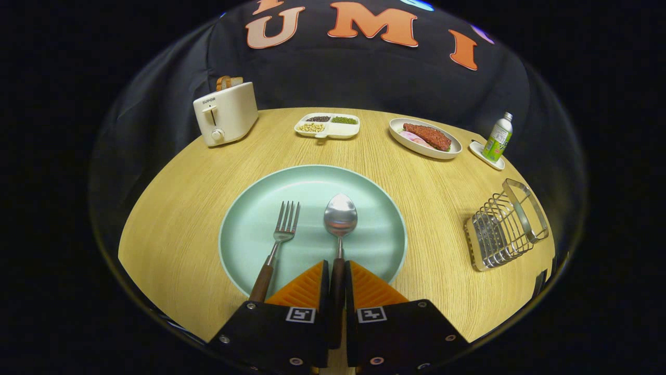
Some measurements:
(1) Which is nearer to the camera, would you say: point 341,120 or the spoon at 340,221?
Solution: spoon at 340,221
